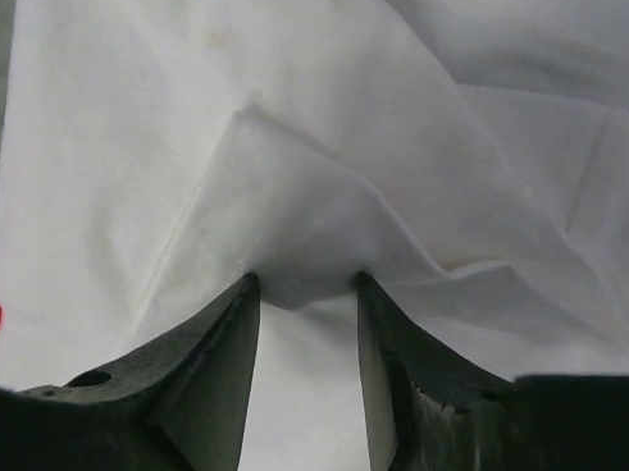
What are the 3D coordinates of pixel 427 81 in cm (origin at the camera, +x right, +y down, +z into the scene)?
(2.8, -3.8, 12.4)

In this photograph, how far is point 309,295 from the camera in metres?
0.159

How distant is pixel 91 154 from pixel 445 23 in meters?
0.112

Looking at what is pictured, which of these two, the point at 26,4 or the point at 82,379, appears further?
the point at 26,4

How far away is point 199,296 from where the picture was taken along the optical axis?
171mm

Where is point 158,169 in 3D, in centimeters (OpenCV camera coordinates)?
(-4.9, -2.1, 15.8)

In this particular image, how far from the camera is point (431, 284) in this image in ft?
0.482

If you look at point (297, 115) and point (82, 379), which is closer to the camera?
point (82, 379)

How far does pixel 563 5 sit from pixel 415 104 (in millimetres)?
39

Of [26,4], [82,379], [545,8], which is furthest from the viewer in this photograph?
[26,4]

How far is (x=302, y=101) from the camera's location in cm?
13.2

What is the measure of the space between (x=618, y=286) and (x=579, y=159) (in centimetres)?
4.0

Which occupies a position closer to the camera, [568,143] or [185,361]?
[185,361]

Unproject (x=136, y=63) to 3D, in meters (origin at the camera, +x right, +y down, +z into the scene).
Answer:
(-0.051, -0.050, 0.144)

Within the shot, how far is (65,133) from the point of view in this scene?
0.155m

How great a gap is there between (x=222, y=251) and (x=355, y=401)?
70 mm

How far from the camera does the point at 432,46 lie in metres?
0.122

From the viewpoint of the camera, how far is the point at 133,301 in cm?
18.1

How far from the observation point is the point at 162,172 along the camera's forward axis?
0.519ft

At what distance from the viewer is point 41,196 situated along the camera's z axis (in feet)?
0.541

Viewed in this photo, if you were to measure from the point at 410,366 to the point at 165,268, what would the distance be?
11.0cm

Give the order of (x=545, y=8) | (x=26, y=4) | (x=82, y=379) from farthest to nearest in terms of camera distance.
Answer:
1. (x=26, y=4)
2. (x=545, y=8)
3. (x=82, y=379)

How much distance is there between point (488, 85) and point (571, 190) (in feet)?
0.120
